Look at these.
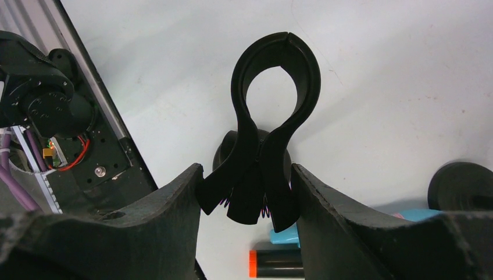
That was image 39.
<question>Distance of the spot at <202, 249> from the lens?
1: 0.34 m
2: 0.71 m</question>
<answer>1</answer>
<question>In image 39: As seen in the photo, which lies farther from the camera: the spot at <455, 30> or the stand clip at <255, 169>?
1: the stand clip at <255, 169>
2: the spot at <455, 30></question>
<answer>2</answer>
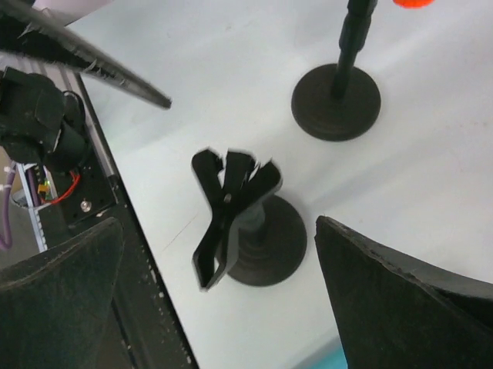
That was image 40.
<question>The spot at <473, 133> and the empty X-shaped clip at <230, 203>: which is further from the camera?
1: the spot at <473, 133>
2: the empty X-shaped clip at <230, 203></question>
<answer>1</answer>
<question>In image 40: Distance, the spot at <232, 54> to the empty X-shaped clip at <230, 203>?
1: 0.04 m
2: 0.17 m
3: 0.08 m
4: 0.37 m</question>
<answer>4</answer>
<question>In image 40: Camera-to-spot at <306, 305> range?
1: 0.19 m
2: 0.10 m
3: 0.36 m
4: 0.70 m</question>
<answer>3</answer>
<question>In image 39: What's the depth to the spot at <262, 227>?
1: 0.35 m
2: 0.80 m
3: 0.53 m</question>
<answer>1</answer>
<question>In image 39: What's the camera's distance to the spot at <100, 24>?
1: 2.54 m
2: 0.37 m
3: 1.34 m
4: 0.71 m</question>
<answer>2</answer>
